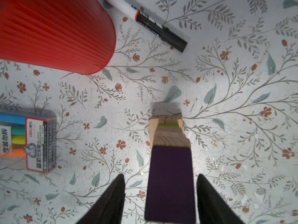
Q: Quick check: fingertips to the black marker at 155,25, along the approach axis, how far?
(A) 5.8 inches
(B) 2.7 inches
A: A
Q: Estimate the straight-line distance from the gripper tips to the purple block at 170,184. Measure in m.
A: 0.020 meters
